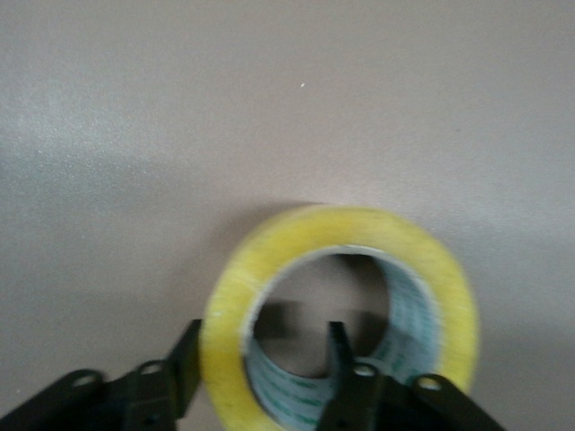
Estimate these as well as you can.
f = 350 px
Question: How far would I have to move to get from the spot at pixel 528,114 to the tape @ 337,233 in a straight line, in centimeters? Roughly is fine. Say it as you would aloud.
Answer: thirteen centimetres

Question: So which is further, the tape @ 337,233 or the spot at pixel 561,271?
Answer: the spot at pixel 561,271

Question: At what distance from the camera does the spot at pixel 388,147 appear, in centimeters? Roughly is fine. Say it as you would aloud.
Answer: seventeen centimetres

Question: Is it more than 40 centimetres from the camera to the spot at pixel 285,281? Return a boolean.
Answer: false

Question: The spot at pixel 528,114 is how far from the camera, in centimeters? Roughly is fine. Say it as you would aloud.
Answer: eighteen centimetres

Question: Distance from the spot at pixel 87,179 to the spot at pixel 561,271, in centimeters? Roughly is fine. Say it as you would aloud.
Answer: twenty-five centimetres

Question: Now find how far the spot at pixel 84,144 is from the spot at pixel 285,281. [centimeters] Roughly is fine. Say it as you would aloud.
Answer: eleven centimetres

